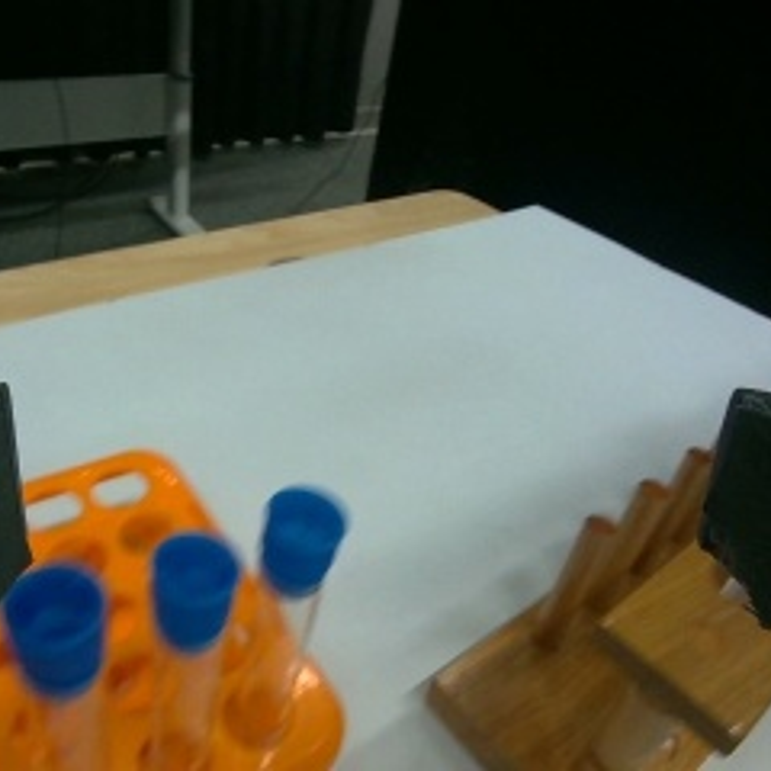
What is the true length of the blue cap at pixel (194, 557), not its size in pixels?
It's about 0.8 inches long.
